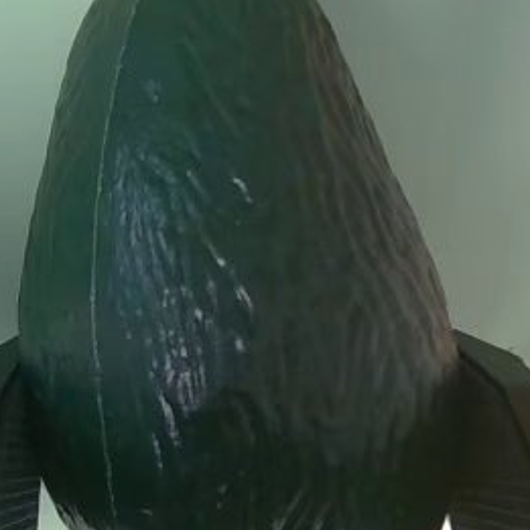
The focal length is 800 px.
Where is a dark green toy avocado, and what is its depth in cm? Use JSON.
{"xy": [236, 338], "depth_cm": 9.3}
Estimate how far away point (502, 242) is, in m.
0.143
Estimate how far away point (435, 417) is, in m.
0.103
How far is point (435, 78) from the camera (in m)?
0.129
